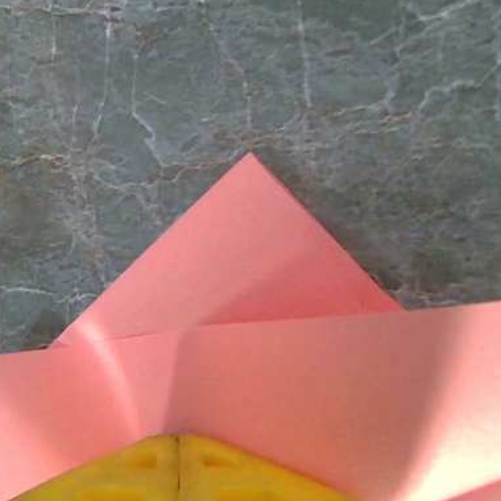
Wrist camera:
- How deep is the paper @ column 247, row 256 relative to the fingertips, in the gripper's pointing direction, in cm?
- approx. 1.0 cm
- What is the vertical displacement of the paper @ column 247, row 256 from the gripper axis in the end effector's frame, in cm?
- up: 3.6 cm
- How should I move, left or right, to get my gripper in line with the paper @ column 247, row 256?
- right
